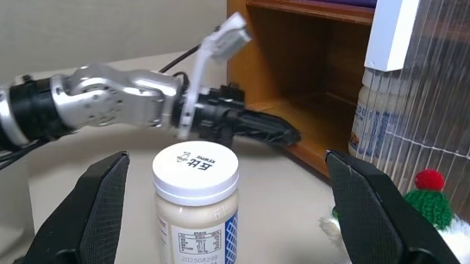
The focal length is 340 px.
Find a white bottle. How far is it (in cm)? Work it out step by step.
Location: (196, 173)
Endpoints: (157, 216), (237, 216)
Apparent span = 237 - 157 = 80 px
Physical span: about 5.0 cm
Depth = focal length * physical span / apparent span = 340 * 5.0 / 80 = 21.2 cm
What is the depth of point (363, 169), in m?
0.091
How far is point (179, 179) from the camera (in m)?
0.200
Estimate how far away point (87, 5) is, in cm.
86.4
